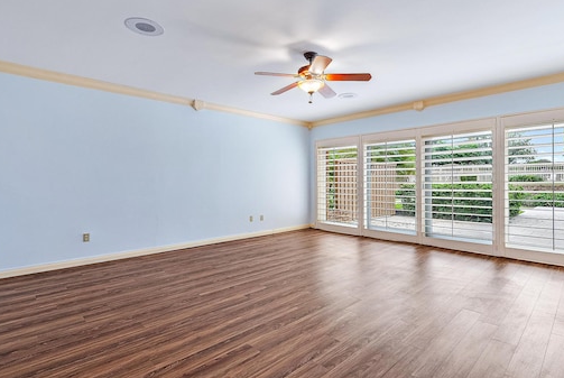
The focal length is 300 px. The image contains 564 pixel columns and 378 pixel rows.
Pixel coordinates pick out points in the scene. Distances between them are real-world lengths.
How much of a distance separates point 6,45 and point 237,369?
3.84 metres

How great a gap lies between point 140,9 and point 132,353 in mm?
2565

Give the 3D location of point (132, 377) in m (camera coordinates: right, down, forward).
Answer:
(-0.84, 1.07, 1.73)

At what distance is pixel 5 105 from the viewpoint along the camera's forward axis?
11.8 ft

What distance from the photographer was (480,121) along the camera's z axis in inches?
171

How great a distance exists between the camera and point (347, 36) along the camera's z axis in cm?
280

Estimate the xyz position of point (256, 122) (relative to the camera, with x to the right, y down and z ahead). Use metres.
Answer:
(-0.50, -1.32, 5.95)

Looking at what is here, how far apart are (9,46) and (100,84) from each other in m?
1.05

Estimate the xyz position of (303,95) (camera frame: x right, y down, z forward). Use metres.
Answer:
(0.34, -1.47, 4.70)

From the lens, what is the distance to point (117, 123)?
171 inches

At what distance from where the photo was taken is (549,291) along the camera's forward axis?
2.89 metres

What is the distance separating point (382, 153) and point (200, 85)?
3.41 m

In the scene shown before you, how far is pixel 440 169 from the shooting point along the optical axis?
15.6 ft

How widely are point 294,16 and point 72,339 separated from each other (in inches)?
117

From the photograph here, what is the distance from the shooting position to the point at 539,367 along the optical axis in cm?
172

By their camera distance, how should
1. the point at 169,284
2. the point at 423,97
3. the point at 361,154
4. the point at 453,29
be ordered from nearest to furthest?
the point at 453,29 < the point at 169,284 < the point at 423,97 < the point at 361,154

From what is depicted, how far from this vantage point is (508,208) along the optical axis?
13.4 feet

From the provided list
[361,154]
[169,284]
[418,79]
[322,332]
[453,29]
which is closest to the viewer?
[322,332]

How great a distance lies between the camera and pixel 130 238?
4.47m

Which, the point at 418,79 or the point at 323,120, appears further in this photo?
the point at 323,120

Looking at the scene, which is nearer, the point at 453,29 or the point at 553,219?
the point at 453,29

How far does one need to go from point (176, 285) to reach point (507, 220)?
14.6 feet

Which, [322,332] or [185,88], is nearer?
[322,332]
